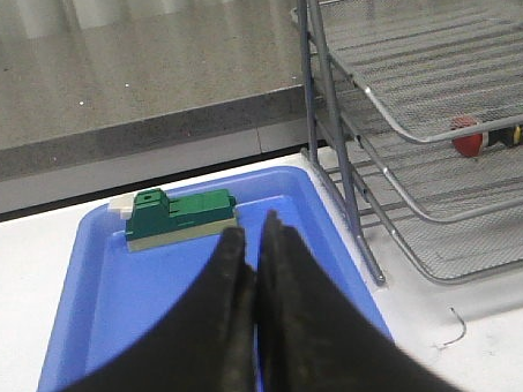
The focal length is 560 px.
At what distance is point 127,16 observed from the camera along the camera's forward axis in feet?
4.167

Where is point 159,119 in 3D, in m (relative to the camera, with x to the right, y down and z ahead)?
(-0.127, -0.096, 0.700)

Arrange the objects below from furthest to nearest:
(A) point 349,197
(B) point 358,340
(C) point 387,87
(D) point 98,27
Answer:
(D) point 98,27 > (A) point 349,197 > (C) point 387,87 > (B) point 358,340

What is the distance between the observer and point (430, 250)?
0.534 meters

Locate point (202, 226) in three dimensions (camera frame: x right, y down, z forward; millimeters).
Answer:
(-63, 32, 610)

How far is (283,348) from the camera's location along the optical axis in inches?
3.22

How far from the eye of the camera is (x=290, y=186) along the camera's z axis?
0.648m

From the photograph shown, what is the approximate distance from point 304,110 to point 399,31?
0.162m

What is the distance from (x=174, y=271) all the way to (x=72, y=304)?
0.103m

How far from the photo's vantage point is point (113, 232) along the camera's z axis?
64.3 cm

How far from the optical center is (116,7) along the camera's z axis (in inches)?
49.06

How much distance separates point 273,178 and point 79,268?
0.753ft

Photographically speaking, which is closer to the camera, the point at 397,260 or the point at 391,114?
the point at 391,114

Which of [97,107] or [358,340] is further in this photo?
[97,107]

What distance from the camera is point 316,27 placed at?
0.497 m

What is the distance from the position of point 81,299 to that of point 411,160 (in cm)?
38.9

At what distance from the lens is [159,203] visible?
1.953 ft
